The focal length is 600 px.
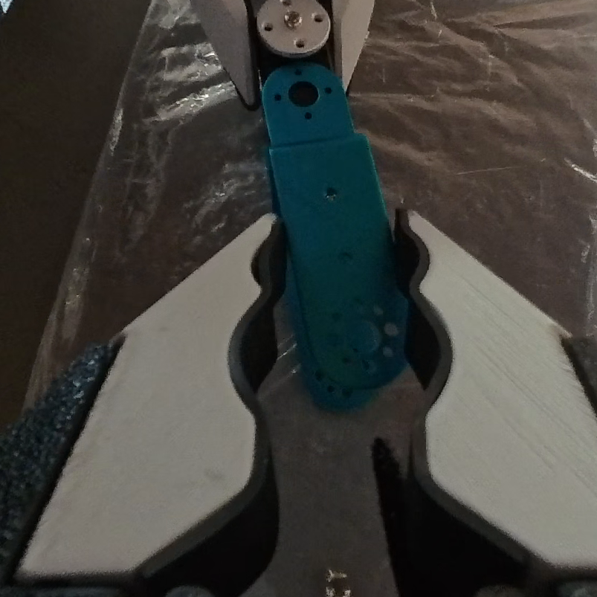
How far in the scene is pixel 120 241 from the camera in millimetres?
204

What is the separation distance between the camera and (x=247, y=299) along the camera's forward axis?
0.343ft

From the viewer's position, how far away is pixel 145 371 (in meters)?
0.09

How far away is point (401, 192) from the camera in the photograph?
0.674 ft

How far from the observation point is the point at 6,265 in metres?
0.20

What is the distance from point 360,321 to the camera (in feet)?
0.47

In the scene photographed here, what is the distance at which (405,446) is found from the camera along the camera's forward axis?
0.604ft

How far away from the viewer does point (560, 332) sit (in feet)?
0.30

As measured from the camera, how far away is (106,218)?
206mm
